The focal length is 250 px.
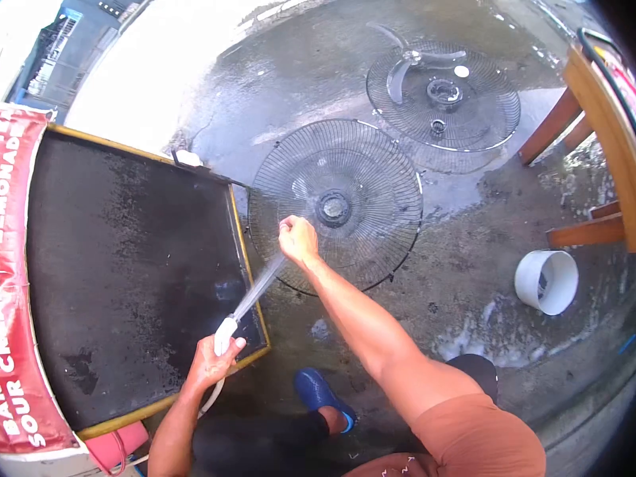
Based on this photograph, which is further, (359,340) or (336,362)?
(336,362)

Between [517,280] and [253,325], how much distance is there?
0.764 meters

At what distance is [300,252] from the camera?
18.46 inches

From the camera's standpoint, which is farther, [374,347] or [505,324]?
[505,324]

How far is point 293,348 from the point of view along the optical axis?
72.3 cm

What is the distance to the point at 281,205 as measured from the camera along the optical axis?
76.1 centimetres

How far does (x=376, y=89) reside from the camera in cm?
69.3

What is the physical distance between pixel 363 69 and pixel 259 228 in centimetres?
70.3

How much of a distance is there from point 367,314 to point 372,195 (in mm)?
413

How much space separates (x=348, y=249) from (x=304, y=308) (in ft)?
0.742

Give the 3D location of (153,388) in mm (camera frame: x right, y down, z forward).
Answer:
(-308, 296, 327)

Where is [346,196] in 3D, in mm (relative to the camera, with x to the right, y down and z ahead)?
(85, -124, 712)

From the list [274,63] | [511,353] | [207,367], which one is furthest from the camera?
[274,63]

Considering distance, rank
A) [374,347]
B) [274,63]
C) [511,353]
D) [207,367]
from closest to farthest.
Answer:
[374,347] → [207,367] → [511,353] → [274,63]

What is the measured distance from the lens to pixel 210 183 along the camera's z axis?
2.226ft

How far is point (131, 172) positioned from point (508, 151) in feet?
3.502

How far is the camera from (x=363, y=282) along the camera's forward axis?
0.657 metres

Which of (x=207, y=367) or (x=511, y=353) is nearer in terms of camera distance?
(x=207, y=367)

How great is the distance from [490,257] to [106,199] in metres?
0.938

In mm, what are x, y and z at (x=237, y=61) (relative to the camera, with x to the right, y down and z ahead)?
(-428, -1008, 1066)

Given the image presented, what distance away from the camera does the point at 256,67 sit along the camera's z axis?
984 millimetres

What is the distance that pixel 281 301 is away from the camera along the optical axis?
2.498 ft

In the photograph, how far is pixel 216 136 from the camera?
0.957 metres
